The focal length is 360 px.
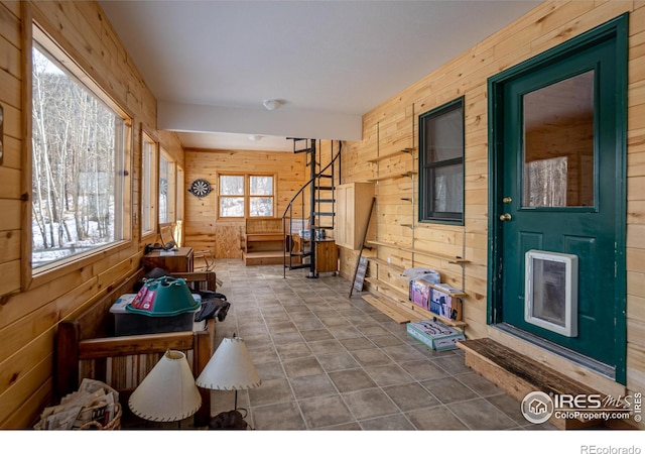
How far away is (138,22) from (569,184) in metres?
3.35

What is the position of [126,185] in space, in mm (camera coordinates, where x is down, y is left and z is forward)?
(-386, 1808, 3291)

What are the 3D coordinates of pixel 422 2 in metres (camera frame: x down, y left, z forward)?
(-1.57, -0.70, 2.50)

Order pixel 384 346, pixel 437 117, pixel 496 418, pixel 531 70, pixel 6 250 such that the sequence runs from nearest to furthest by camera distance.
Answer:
pixel 6 250 < pixel 496 418 < pixel 531 70 < pixel 384 346 < pixel 437 117

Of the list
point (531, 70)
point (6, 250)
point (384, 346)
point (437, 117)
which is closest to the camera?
point (6, 250)

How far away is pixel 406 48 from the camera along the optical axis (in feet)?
10.6

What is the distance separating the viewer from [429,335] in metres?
3.13

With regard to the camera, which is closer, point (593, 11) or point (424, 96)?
point (593, 11)

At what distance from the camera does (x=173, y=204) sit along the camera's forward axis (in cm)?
743

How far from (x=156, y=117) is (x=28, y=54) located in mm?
3383

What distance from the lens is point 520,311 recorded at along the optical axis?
2795 mm

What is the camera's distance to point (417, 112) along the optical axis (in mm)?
4117

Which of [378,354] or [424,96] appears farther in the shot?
[424,96]

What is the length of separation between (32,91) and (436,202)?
3.45 meters

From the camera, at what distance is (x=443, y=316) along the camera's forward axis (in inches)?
133

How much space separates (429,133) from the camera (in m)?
4.00

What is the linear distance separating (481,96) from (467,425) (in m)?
2.58

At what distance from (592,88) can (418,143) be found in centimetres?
194

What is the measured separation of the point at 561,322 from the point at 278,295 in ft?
11.3

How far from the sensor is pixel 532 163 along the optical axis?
2686mm

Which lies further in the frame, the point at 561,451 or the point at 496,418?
the point at 496,418

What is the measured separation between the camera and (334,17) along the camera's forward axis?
8.84 feet

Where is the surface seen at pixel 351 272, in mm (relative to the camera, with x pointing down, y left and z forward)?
(776, -486, 6039)
